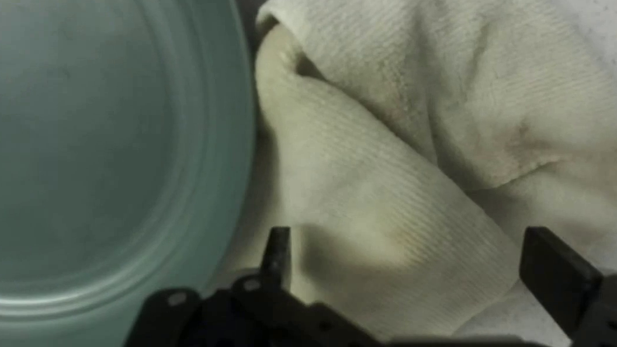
Question: Where along the depth axis is the point at (85, 69), counting from the camera? Reply in plain English.
Answer: Along the camera's viewing axis, the point at (85, 69) is 173 mm out.

Question: Tell me the distance between the camera and the point at (7, 246). Reply in plain English.
Answer: Seen from the camera, the point at (7, 246) lies at a depth of 199 mm.

Question: How far is the point at (82, 43) from where the picture was taken? Reply in plain English.
Answer: Measured from the camera, the point at (82, 43) is 170 mm away.

Question: Length of the straight line joining the point at (7, 246) and the point at (245, 236)? Reply in plain English.
Answer: distance from the point at (7, 246) to the point at (245, 236) is roughly 114 mm

Question: How far does the point at (245, 236) lie from the point of view of this shot? Reply in plain English.
Answer: In this image, the depth of the point at (245, 236) is roughly 174 mm.

Question: How far off is the point at (440, 13) from whoever took this picture? Reply in plain English.
Answer: The distance from the camera to the point at (440, 13) is 145 mm.

Question: Identify whichever of the point at (83, 268) and the point at (262, 100) lies farther from the camera. Reply in plain English.
Answer: Of the point at (83, 268) and the point at (262, 100), the one farther from the camera is the point at (83, 268).

